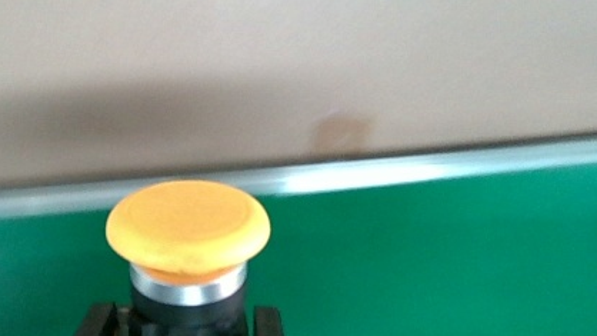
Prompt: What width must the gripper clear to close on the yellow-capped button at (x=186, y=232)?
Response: Around 4.1 centimeters, I'd say.

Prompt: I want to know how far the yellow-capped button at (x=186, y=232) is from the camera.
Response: I'd say 13.5 centimeters.

